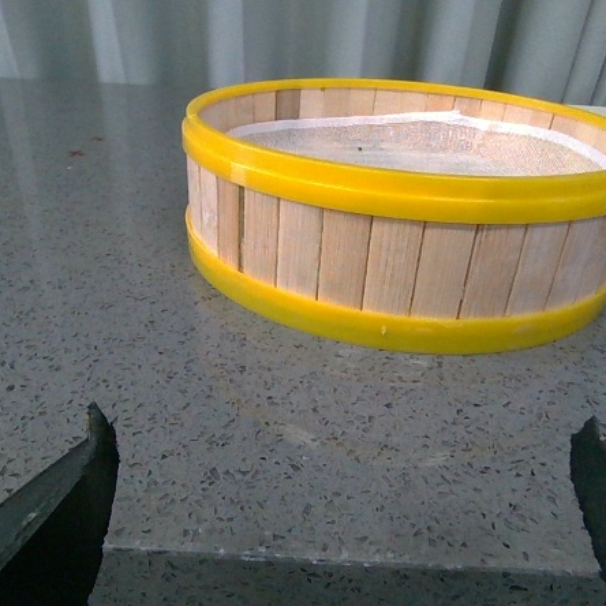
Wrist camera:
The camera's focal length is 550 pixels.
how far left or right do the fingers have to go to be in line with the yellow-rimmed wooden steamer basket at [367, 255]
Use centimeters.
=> 1.9cm right
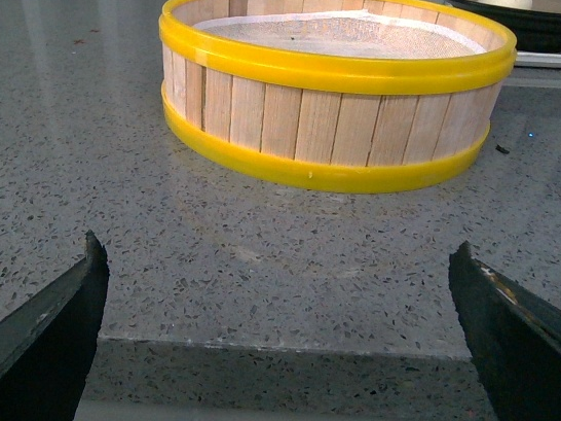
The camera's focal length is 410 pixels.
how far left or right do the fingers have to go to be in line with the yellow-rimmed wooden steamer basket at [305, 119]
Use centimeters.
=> 2.3cm right
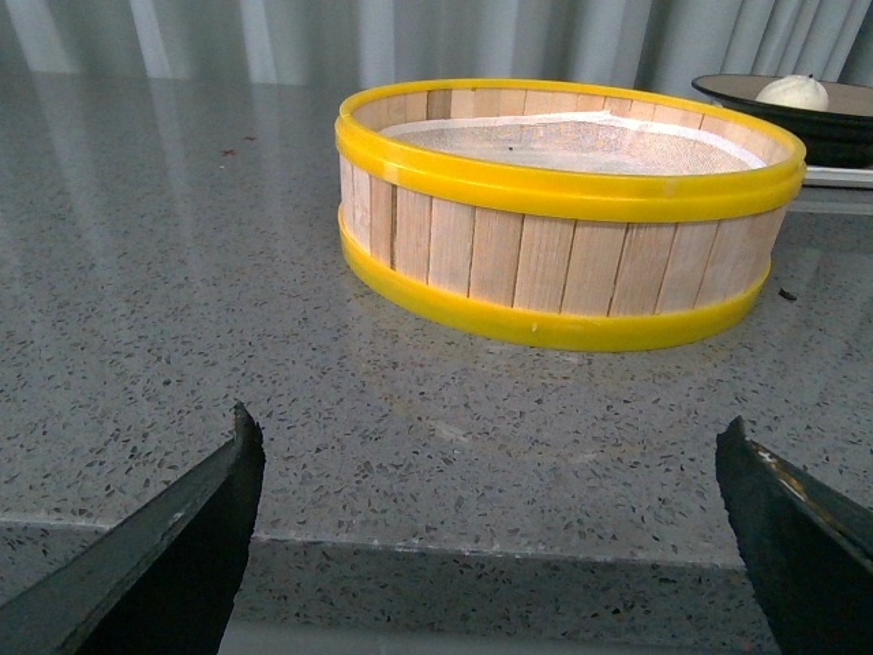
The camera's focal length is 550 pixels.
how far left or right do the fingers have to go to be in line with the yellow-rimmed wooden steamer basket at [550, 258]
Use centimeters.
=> 3.2cm right
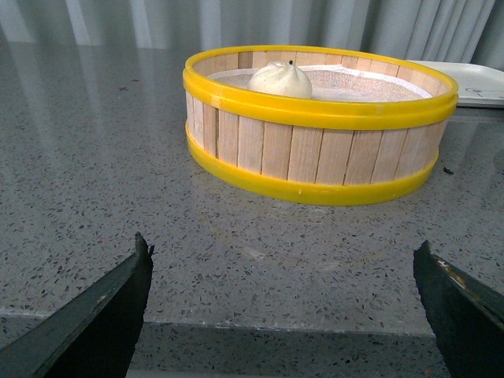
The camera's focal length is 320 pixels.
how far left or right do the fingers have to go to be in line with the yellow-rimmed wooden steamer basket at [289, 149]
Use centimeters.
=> 1.4cm right
